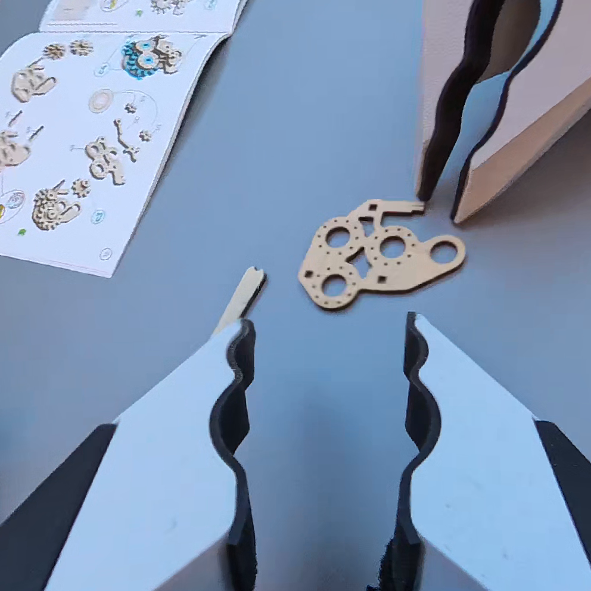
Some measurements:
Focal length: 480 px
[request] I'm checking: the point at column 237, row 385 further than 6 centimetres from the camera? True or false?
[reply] true
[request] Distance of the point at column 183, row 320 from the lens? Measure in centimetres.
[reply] 20.6
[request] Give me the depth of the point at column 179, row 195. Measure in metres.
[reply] 0.242
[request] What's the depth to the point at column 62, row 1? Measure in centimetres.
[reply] 34.9
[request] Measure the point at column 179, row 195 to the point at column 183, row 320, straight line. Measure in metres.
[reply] 0.068
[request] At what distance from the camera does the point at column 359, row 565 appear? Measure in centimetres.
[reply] 14.0
